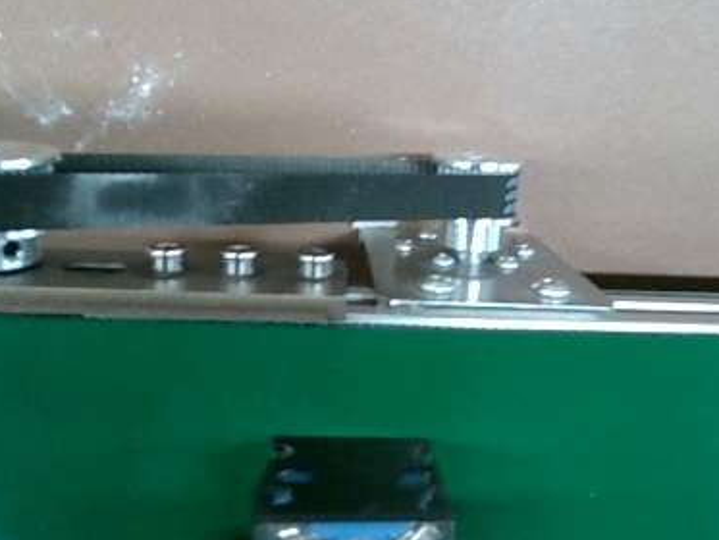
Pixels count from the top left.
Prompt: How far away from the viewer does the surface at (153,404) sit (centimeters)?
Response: 14.8 centimeters.

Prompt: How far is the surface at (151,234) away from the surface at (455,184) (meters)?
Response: That's roughly 0.069 meters.

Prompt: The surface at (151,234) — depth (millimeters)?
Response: Depth: 171 millimeters.

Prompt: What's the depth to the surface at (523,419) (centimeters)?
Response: About 15.3 centimeters from the camera.

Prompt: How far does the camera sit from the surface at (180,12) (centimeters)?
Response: 19.0 centimeters, roughly.

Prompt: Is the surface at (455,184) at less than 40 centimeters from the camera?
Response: yes

